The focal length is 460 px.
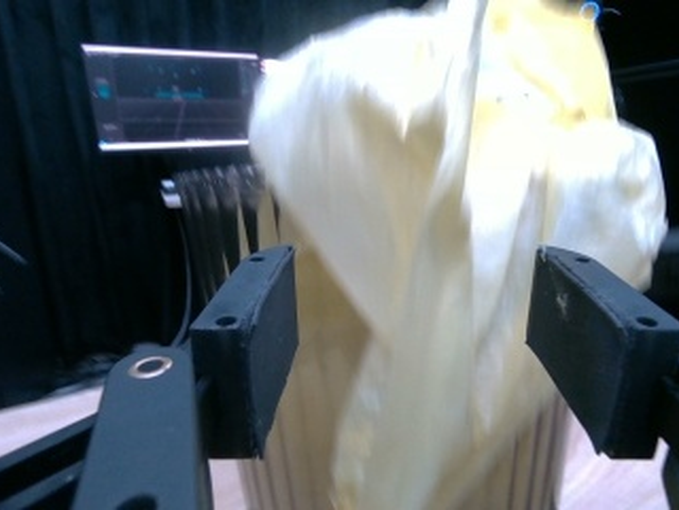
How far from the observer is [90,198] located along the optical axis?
74.89 inches

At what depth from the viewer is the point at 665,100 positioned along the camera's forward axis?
1176mm

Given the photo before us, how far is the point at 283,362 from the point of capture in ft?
0.305

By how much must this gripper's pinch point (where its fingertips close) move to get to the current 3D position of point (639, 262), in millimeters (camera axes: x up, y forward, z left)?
(5, 64, -103)

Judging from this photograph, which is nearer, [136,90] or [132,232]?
[136,90]

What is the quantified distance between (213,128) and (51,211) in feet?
2.327

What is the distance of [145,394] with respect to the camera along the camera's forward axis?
64 mm

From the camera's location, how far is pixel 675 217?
119.0cm

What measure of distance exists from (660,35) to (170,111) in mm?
1572

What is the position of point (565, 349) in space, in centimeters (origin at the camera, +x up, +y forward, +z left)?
(-1.8, 8.6, -4.4)

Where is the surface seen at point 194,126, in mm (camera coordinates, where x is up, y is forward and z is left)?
(483, 1772, 543)

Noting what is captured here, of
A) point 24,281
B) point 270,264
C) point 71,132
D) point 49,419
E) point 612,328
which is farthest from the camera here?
point 71,132

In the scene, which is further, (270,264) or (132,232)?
(132,232)

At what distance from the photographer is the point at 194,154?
1.862 metres

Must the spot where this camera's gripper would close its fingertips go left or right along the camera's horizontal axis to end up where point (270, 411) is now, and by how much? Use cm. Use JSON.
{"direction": "left", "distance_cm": 3.0}

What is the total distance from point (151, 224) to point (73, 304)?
17.74 inches

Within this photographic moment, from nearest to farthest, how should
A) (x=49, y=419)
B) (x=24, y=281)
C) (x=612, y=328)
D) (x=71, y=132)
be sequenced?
(x=612, y=328)
(x=49, y=419)
(x=24, y=281)
(x=71, y=132)

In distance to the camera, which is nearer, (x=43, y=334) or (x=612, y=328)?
(x=612, y=328)

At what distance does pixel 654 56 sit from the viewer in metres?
1.174

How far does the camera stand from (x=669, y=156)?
118.6cm

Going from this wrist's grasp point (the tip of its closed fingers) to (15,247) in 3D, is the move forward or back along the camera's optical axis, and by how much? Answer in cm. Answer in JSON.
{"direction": "forward", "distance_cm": 148.3}

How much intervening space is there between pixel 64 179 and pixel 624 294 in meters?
2.119

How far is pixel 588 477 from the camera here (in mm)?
353

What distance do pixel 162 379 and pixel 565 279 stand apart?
7.4cm

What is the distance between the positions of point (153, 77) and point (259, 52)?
529mm

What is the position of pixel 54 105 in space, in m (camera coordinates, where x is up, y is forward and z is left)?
(0.562, 1.796, 1.068)

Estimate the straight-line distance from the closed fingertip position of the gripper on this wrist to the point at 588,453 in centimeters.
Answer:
36.9
